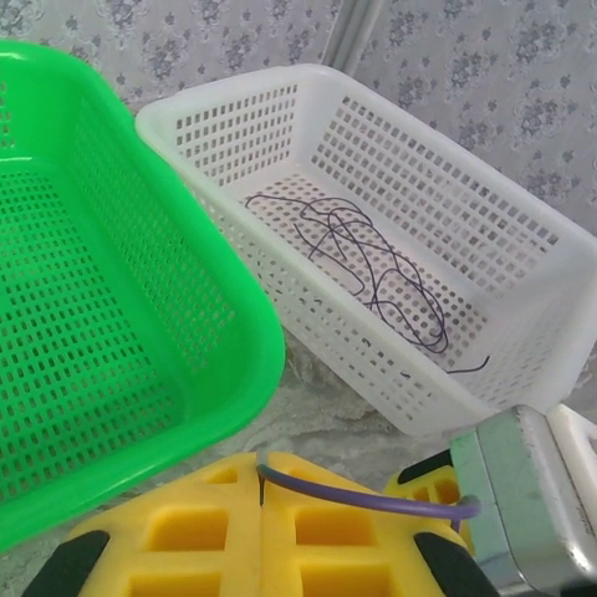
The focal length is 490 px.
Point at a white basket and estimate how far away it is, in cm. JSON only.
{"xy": [409, 174], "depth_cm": 49.2}
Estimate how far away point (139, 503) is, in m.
0.071
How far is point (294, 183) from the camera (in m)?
0.532
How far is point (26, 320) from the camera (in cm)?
34.3
